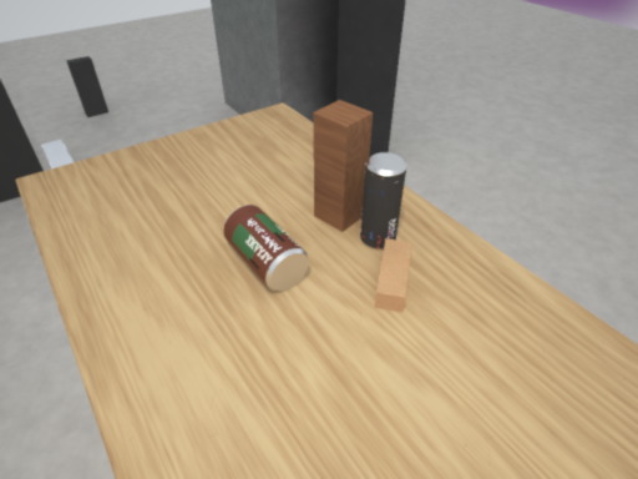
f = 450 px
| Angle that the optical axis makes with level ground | 41° |
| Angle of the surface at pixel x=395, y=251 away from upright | 90° |
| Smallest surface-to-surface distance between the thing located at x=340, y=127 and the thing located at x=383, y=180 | 0.9 in |
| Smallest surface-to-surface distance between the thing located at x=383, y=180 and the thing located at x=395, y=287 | 0.2 in |
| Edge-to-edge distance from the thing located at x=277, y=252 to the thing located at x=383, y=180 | 4.0 in |
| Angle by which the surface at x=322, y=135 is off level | 90° |
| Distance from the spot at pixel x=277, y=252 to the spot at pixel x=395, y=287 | 6.0 in |
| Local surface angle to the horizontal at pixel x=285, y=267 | 90° |
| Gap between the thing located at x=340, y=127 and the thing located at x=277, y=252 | 3.3 in |
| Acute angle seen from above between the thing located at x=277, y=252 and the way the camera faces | 36° |
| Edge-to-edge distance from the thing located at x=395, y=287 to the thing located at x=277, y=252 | 3.7 in |
